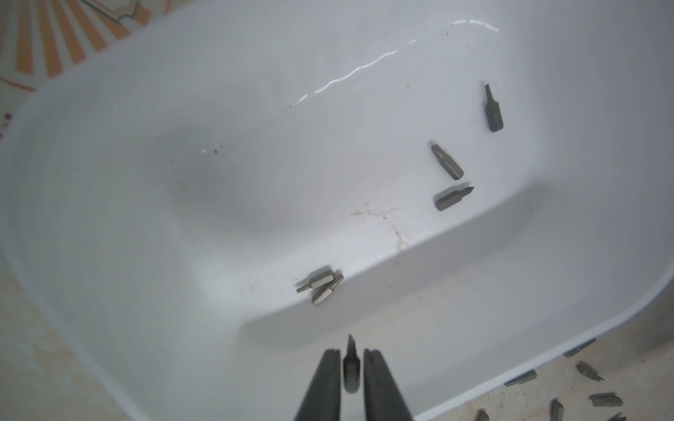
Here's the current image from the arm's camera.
| the spot at pixel [572, 336] camera distance | 105 mm |
| the spot at pixel [553, 224] depth value | 141 mm |
| camera depth of the spot at pixel [249, 262] | 144 mm |
